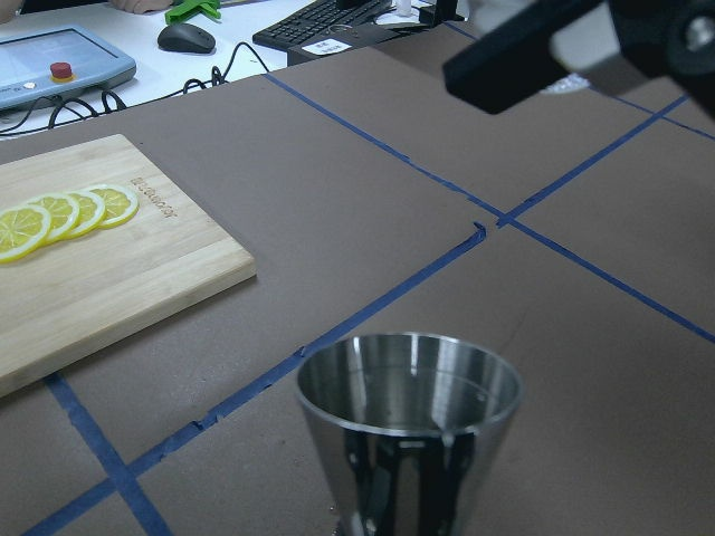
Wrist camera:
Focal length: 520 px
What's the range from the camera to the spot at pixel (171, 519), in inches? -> It's about 10.9 in away.
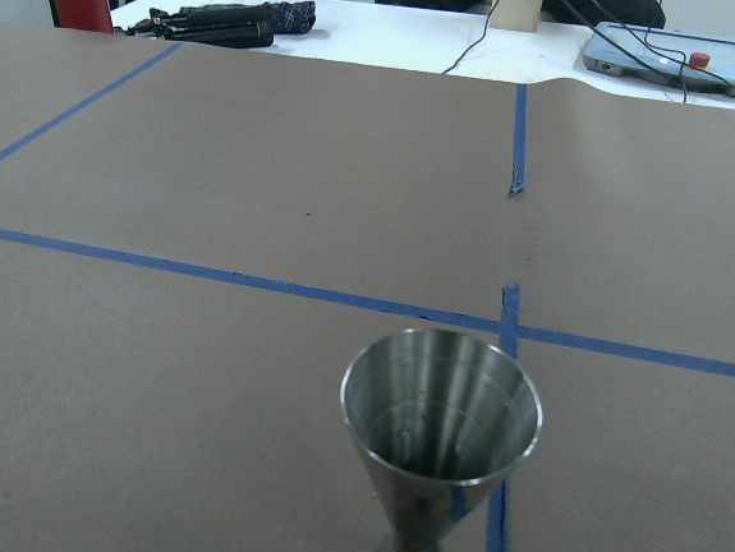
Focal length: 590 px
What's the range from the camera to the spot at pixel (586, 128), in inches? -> It's about 22.1 in away.
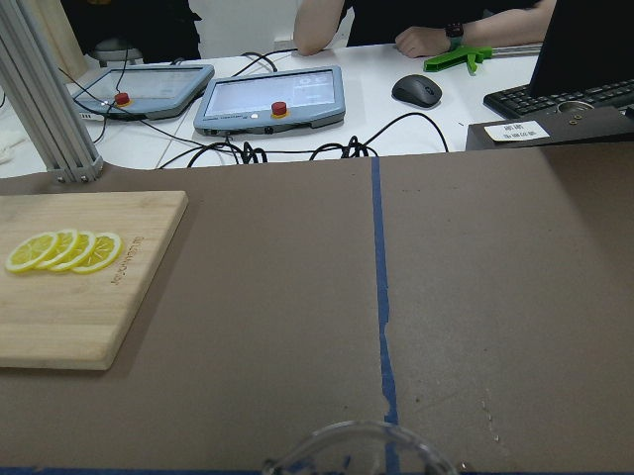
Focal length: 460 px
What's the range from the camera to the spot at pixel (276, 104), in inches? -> It's about 33.8 in away.
